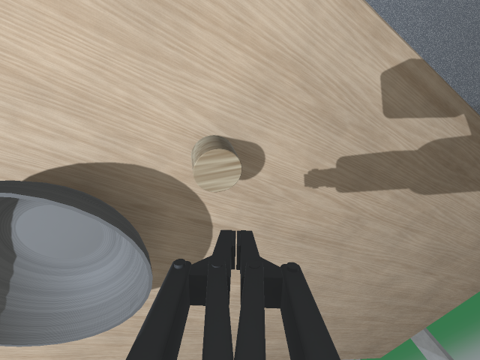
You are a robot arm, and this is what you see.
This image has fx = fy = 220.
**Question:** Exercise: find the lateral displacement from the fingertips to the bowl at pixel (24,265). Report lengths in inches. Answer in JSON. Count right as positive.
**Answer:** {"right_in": -8.2}

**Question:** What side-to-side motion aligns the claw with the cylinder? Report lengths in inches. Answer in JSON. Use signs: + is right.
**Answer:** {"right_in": -0.7}

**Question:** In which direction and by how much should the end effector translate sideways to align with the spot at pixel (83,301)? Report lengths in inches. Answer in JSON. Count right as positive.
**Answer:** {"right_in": -6.3}

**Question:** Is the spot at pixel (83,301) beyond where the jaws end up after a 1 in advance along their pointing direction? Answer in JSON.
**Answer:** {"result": true}

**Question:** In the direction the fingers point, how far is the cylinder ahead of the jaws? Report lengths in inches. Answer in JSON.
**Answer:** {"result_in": 2.4}

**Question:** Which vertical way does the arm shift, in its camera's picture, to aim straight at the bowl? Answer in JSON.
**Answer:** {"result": "down"}

